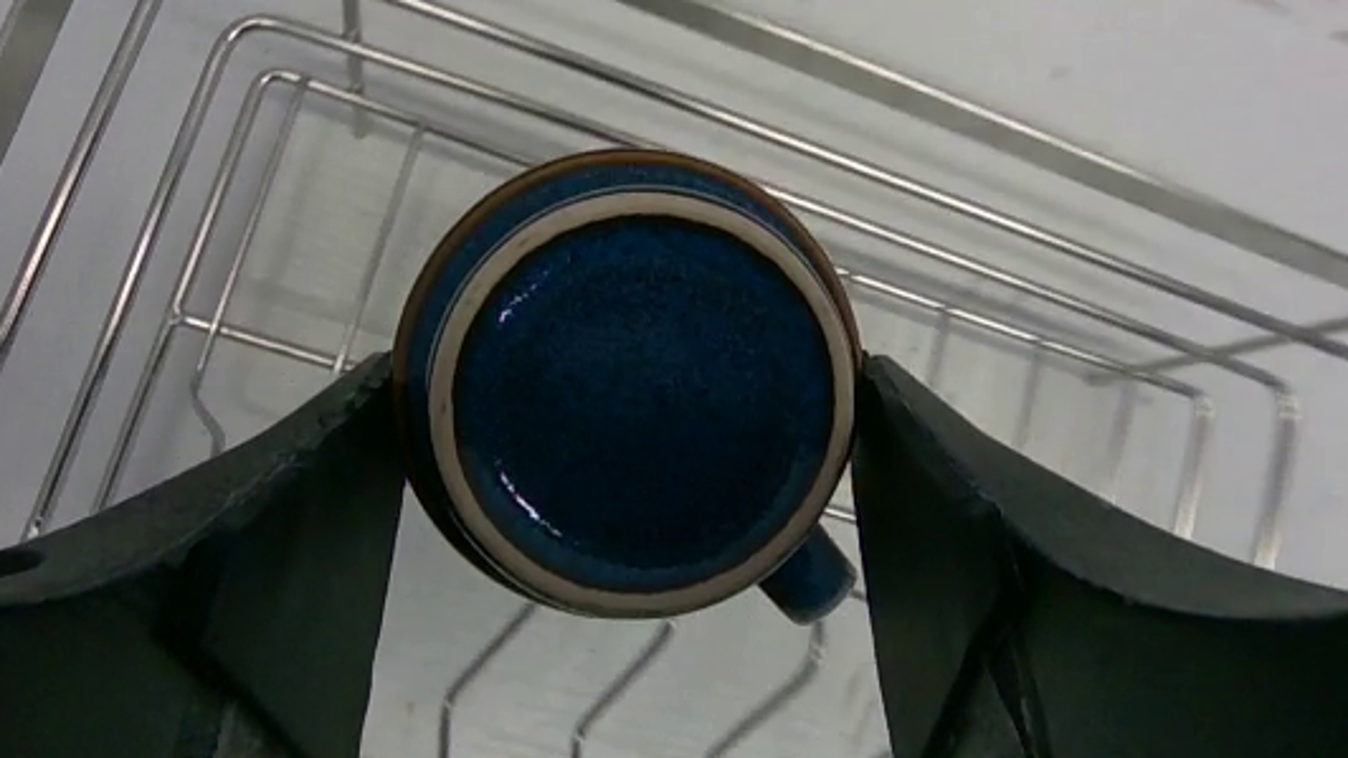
Quick one: is the dark blue mug under 10 cm wide? (yes/no)
yes
Estimate how far from the lens the dish rack is. Tell me briefly.
The dish rack appears at a camera distance of 26.4 cm.
